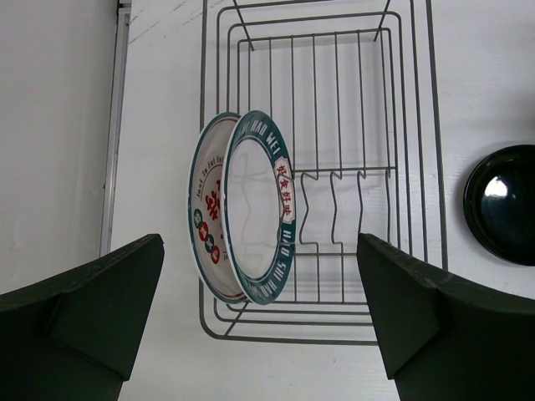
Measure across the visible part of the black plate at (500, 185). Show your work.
Actual size: about 13.4 cm
Opposite edges: (499, 150), (499, 256)
Apparent size = 256 - 150 = 106 px
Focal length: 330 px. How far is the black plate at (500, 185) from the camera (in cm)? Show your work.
Depth = focal length * actual size / apparent size = 330 * 13.4 / 106 = 41.7 cm
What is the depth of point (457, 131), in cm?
43.2
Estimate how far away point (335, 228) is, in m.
0.440
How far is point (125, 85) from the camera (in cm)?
50.3
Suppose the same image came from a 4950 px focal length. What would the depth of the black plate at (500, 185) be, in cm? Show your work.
Depth = focal length * actual size / apparent size = 4950 * 13.4 / 106 = 625.8 cm
